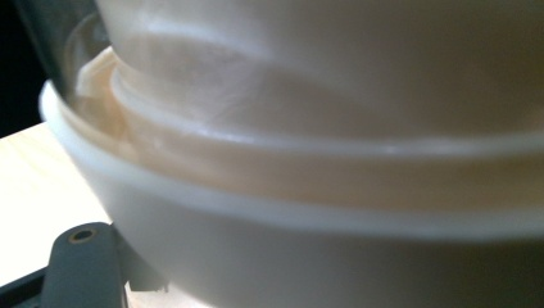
What is the depth value of point (76, 217) in m? Tell me briefly. Answer: 0.284 m or so.
Tell me the distance between the camera and point (21, 262). I need it in m. Tell me briefly. Answer: That's 0.239 m.
Point (39, 172) or point (26, 256): which one is farther away from the camera? Tell me briefly. Answer: It would be point (39, 172).
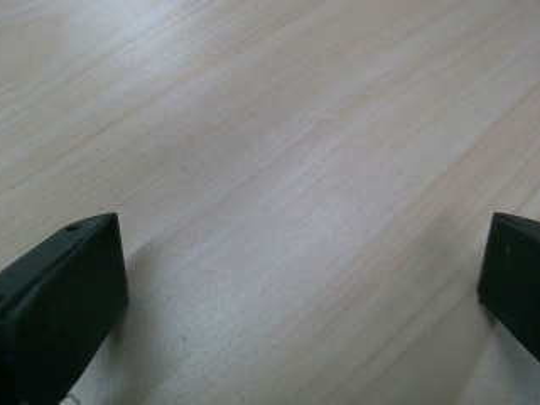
What is the depth value of point (453, 208) in m? Tell me briefly. Answer: 0.106 m or so.
Tell me the distance between the camera and point (502, 372). I need it in m. Tell me briefly. Answer: That's 0.086 m.
Point (260, 313) or point (9, 78): which one is farther away from the camera? Tell me briefly. Answer: It would be point (9, 78).
